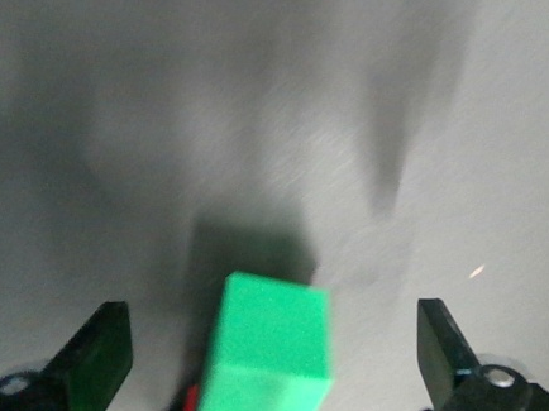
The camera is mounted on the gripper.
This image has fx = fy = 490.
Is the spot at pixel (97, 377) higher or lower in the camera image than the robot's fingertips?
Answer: lower
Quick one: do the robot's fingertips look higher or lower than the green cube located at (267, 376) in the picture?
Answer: higher
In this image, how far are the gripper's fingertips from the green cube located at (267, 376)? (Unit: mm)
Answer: 27mm
